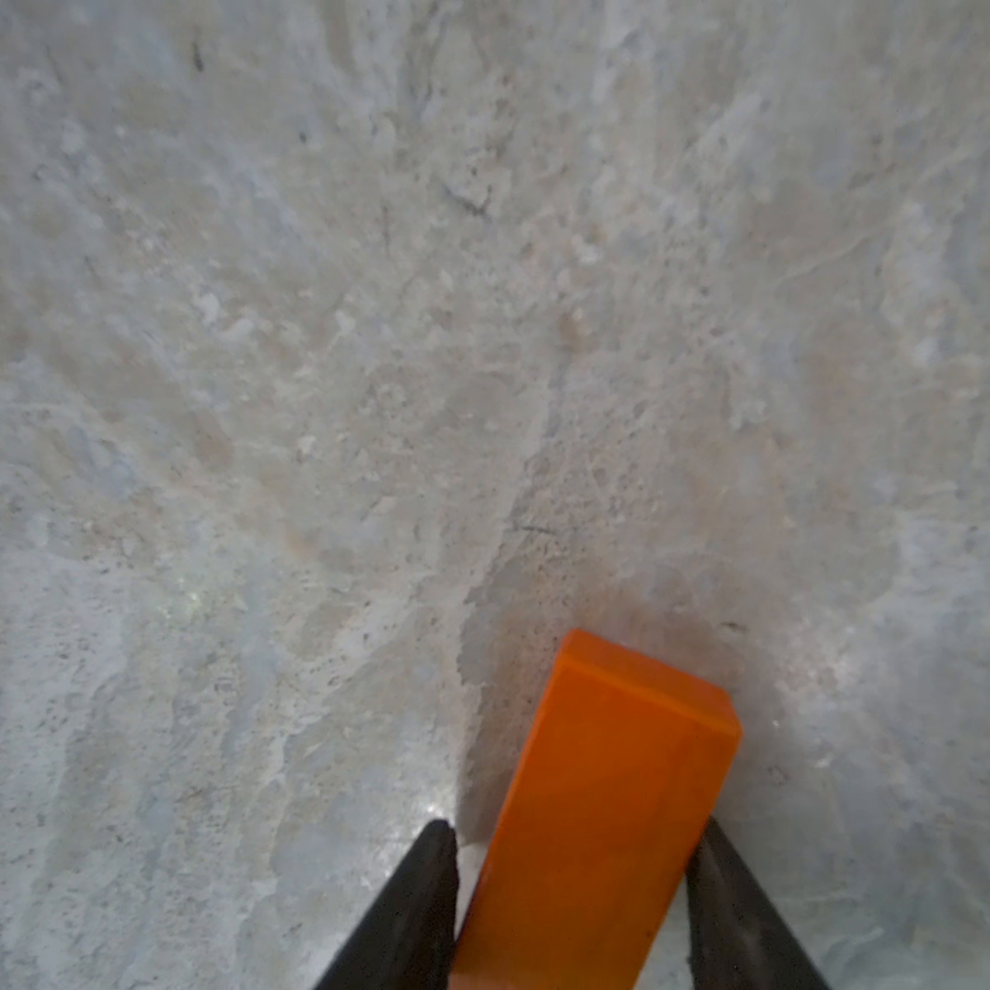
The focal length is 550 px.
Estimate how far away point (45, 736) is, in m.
0.112
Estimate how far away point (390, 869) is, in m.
0.106
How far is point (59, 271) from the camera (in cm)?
9.8
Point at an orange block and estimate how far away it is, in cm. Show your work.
Position in the image: (634, 740)
Edge pixels: (504, 805), (683, 870)
Apparent size = sqrt((683 - 504)^2 + (870 - 805)^2) = 190 px
Actual size ≈ 2.8 cm
Distance from the camera = focal length * actual size / apparent size = 550 * 2.8 / 190 = 8.1 cm
